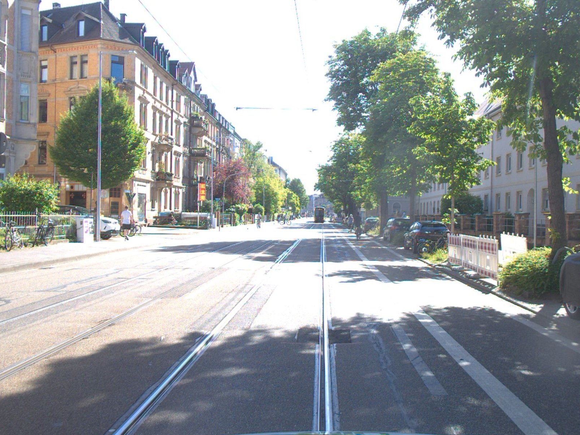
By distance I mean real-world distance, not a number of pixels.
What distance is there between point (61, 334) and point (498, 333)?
5.85 metres

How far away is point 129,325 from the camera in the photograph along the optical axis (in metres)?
8.20

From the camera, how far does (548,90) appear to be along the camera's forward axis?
12.9 meters

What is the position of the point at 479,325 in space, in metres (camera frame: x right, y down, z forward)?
(2.84, 1.54, 8.66)

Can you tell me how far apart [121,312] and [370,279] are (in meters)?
6.91

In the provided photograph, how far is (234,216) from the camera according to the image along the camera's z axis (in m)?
72.5

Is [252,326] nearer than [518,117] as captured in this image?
Yes

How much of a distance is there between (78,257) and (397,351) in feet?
52.8

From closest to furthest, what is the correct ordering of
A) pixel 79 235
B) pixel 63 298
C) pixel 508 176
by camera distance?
pixel 63 298 → pixel 79 235 → pixel 508 176

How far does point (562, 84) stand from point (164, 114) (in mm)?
54238

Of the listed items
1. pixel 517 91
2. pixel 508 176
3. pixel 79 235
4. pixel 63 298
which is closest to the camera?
pixel 63 298

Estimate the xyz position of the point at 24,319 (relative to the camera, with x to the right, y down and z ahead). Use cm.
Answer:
(-386, 141, 868)

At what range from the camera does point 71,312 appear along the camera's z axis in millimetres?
9240

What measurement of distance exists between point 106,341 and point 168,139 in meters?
57.6

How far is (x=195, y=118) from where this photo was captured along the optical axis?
75133 mm

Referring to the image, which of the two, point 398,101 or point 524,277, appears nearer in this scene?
point 524,277

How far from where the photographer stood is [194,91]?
78.4 meters

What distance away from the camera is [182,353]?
660 cm

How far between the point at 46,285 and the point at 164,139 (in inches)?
2036

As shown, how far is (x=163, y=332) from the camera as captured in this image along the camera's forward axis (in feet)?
24.7

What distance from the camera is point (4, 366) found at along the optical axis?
5.95 meters

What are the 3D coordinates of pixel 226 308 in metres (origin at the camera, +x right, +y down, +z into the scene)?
(-1.05, 1.43, 9.71)

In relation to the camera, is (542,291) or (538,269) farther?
(538,269)
